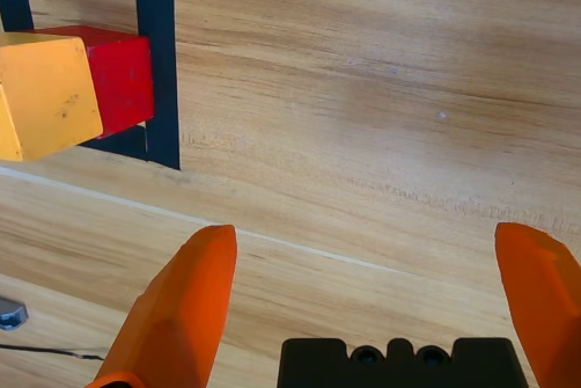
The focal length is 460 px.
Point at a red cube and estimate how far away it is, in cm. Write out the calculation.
Position in the image: (118, 55)
Opposite edges: (83, 26), (145, 121)
Size in pixels = sqrt((145 - 83)**2 + (121 - 26)**2) = 113 px
Actual size ~ 5.1 cm
Distance = focal length * actual size / size in pixels = 460 * 5.1 / 113 = 20.8 cm
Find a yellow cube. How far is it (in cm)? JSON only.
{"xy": [38, 109], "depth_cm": 16.6}
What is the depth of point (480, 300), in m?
0.236
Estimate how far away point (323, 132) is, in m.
0.216
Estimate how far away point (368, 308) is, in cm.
25.7
